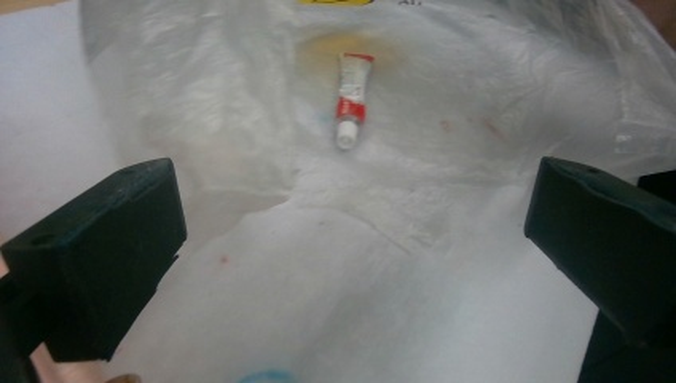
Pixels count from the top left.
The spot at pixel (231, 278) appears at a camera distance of 18.8cm.
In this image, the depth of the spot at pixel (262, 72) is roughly 29.9cm.
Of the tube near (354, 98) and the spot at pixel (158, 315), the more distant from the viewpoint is the tube near (354, 98).
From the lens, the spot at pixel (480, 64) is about 36.6cm away.
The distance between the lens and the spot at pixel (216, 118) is 25.8cm.
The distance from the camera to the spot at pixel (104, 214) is 5.8cm.
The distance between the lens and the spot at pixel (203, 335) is 16.9cm.
